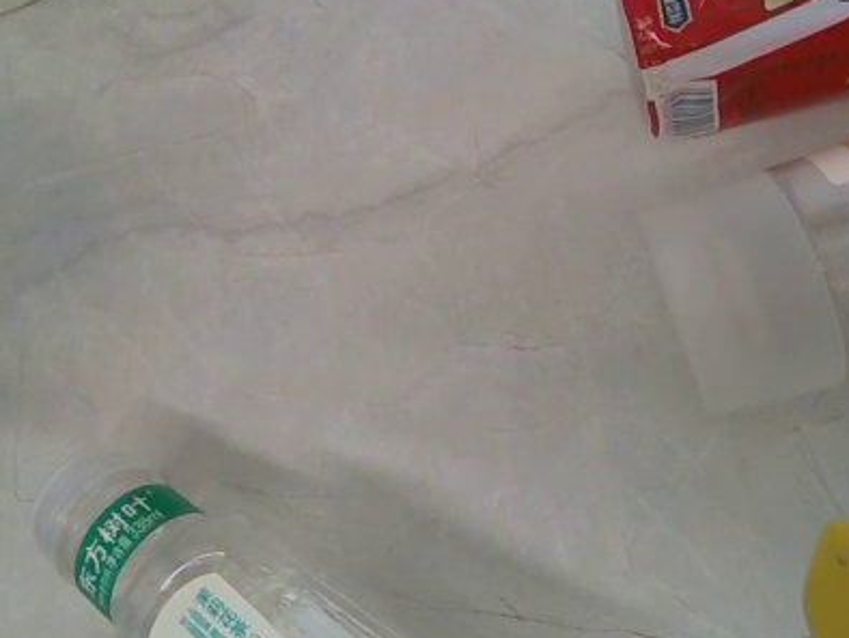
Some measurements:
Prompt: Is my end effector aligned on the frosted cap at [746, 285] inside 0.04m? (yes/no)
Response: no

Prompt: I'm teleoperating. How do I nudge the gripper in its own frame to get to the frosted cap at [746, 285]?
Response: right by 0.088m / down by 0.024m / forward by 0.110m

